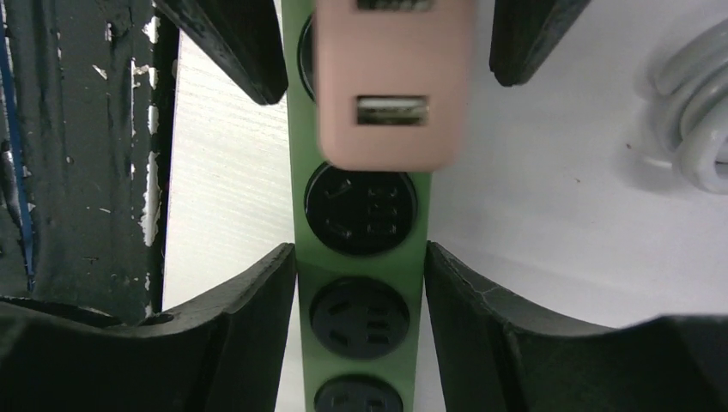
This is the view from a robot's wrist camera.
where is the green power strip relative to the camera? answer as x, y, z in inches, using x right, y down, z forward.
(0.4, 0.8, 5.2)
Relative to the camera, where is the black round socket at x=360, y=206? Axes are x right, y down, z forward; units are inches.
(0.0, 0.0, 4.8)
